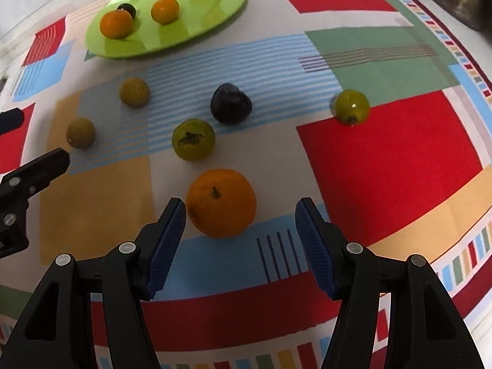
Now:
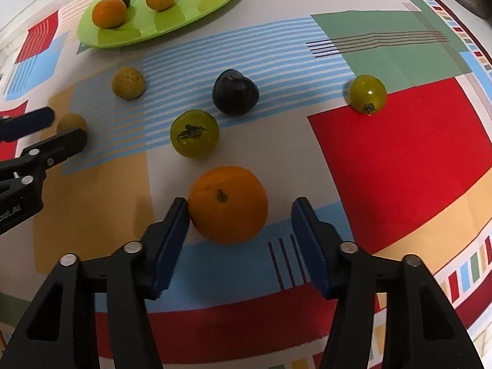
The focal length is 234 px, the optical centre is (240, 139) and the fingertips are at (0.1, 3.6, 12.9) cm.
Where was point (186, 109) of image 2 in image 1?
[186, 118]
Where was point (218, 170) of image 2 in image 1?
[213, 172]
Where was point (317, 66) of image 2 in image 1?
[307, 80]
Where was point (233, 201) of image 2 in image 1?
[225, 200]
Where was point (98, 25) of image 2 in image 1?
[105, 35]
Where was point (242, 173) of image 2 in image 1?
[234, 175]
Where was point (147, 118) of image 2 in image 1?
[151, 125]
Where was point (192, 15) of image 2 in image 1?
[195, 30]
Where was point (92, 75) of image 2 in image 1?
[99, 82]
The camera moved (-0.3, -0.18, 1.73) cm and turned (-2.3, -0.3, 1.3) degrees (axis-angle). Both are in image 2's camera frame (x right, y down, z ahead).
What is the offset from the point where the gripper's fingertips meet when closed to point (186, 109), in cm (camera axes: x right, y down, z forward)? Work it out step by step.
In image 1: (186, 118)
Lens distortion: small
Corrected for the turn = (186, 118) rotated by (2.3, 0.3, -1.3) degrees = (186, 110)
Disparity in y = 110 - 109 = 1 px, too small to triangulate
Depth ≈ 16.3 cm
Right of the camera = (x - centre x) * depth / focal length = (186 - 240) * 16.3 / 234 = -3.8 cm
Down from the camera = (y - centre y) * depth / focal length = (109 - 139) * 16.3 / 234 = -2.1 cm
Offset = (right, down, depth) - fingertips = (-3.8, -2.1, 16.3) - (0.1, 3.6, 12.9) = (-3.9, -5.7, 3.4) cm
Would closing now pinch that exact spot? no
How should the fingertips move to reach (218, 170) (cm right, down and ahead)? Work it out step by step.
In image 1: (213, 172)
Lens distortion: small
Corrected for the turn = (213, 172) rotated by (2.3, 0.3, -1.3) degrees = (215, 163)
Disparity in y = 163 - 170 = -7 px, too small to triangulate
Depth ≈ 11.1 cm
Right of the camera = (x - centre x) * depth / focal length = (218 - 240) * 11.1 / 234 = -1.0 cm
Down from the camera = (y - centre y) * depth / focal length = (170 - 139) * 11.1 / 234 = 1.5 cm
Offset = (right, down, depth) - fingertips = (-1.0, 1.5, 11.1) - (0.1, 3.6, 12.9) = (-1.1, -2.1, -1.8) cm
Would closing now pinch that exact spot? no
